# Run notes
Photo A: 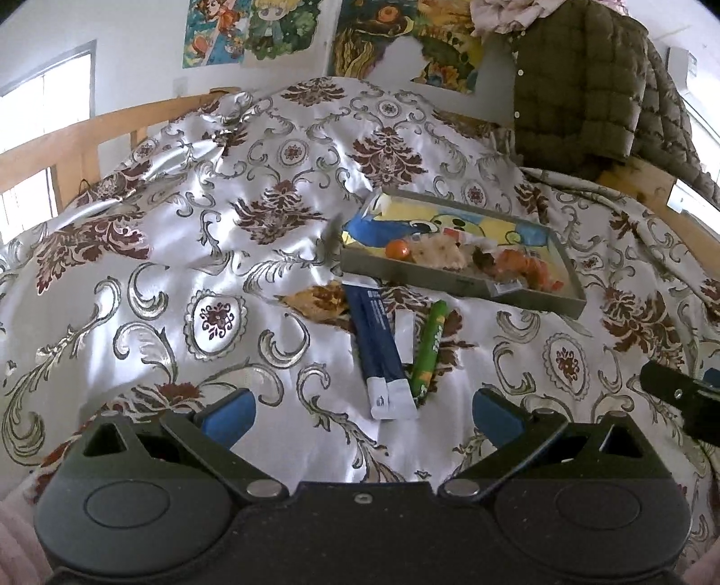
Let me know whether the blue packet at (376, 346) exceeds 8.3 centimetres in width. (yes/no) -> No
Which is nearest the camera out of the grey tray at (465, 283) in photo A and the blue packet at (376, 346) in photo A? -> The blue packet
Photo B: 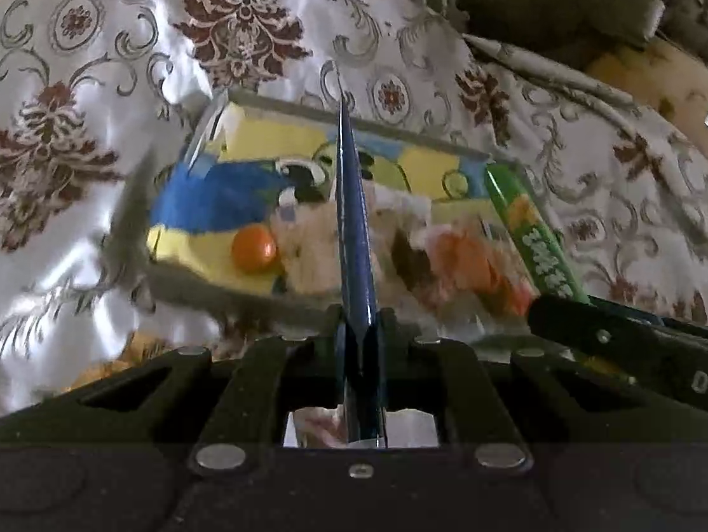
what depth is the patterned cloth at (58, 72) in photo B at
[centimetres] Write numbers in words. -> Thirty-nine centimetres
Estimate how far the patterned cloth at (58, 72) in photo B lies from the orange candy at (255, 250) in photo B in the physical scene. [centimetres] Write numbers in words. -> Twenty-eight centimetres
